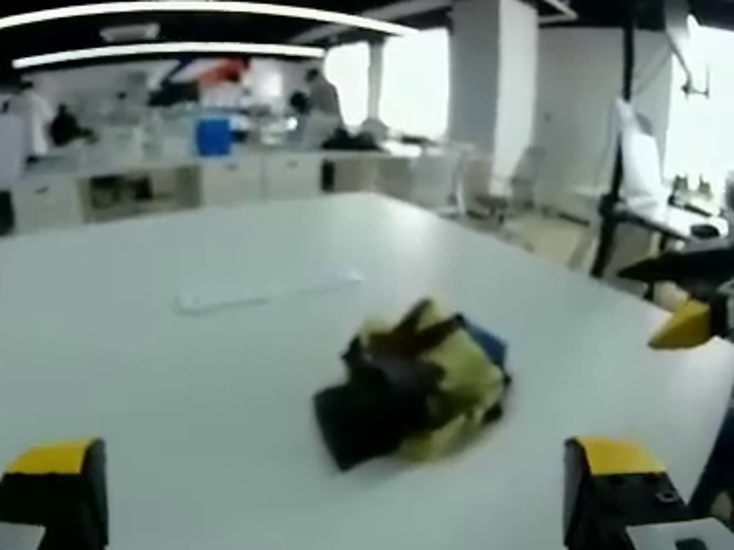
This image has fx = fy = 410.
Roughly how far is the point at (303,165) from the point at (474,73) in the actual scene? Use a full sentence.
The estimated distance from the point at (474,73) to the point at (303,165) is 9.1 feet.

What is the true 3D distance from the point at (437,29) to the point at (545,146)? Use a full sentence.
The point at (437,29) and the point at (545,146) sit about 6.9 feet from each other.

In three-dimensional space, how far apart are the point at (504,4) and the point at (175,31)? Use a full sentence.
The real-world distance between the point at (504,4) and the point at (175,31) is approximately 15.6 feet.

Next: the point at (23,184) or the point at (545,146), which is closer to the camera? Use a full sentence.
The point at (23,184) and the point at (545,146) differ in depth, and the closer of them is the point at (23,184).

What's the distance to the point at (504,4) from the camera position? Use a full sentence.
The distance from the camera to the point at (504,4) is 11.8 feet.

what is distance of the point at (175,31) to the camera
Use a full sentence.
Judging by eye, the point at (175,31) is 16.3 feet from the camera.

